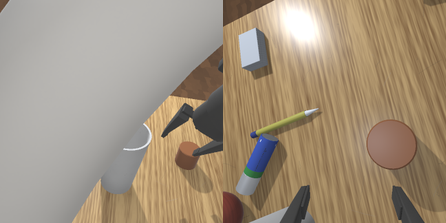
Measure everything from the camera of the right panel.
(1) distance from the cylinder at pixel x=391, y=145 to the pen at pixel x=282, y=123, in inches? Round it.
Solution: approximately 5 inches
(2) Of the spot at x=239, y=138 and the battery at pixel x=256, y=164, which lies nearer to the camera?
Solution: the battery at pixel x=256, y=164
(3) Could you figure out which of the cylinder at pixel x=391, y=145 and the pen at pixel x=282, y=123 is farther away?
Solution: the pen
(4) What's the z-distance of the block at pixel x=253, y=50 from the camera, in inches? Round it.
Solution: approximately 10 inches
(5) How far does the spot at x=314, y=119 lie from the point of view of this shot, in inches? Round it.
Solution: approximately 9 inches
(6) Is distance camera to the spot at x=370, y=204 smaller than 4.5 inches?
Solution: no
(7) I'd like the distance from the camera to the spot at x=265, y=9. Answer in inches. Round it.
Solution: approximately 11 inches
